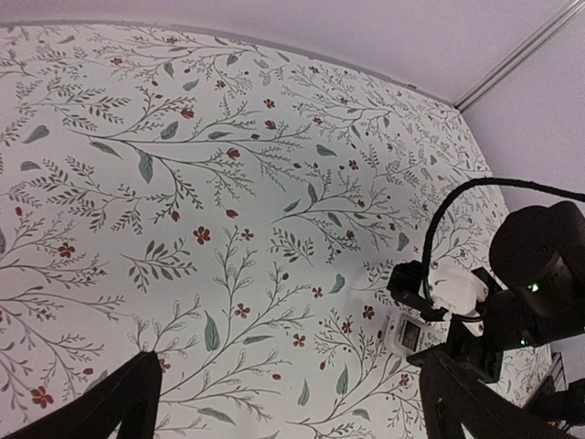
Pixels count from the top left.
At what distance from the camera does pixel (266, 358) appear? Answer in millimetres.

260 millimetres

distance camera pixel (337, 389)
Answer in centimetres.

27.5 centimetres

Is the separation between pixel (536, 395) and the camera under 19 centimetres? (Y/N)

N

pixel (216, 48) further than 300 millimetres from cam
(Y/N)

Y

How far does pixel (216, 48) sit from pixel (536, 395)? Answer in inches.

33.9 inches

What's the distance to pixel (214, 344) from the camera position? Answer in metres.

0.247 metres

